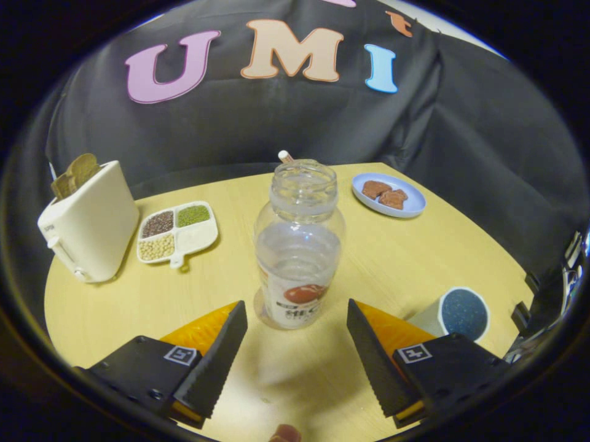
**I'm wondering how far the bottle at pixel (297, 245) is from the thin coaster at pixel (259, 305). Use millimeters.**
~158 millimeters

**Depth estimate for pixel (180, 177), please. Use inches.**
~20.8 inches

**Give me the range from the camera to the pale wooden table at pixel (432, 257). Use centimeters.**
~29.7 centimeters

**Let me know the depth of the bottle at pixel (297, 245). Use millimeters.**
~109 millimeters

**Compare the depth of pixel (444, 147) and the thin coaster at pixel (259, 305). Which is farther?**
Pixel (444, 147)

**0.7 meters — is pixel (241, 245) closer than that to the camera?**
Yes

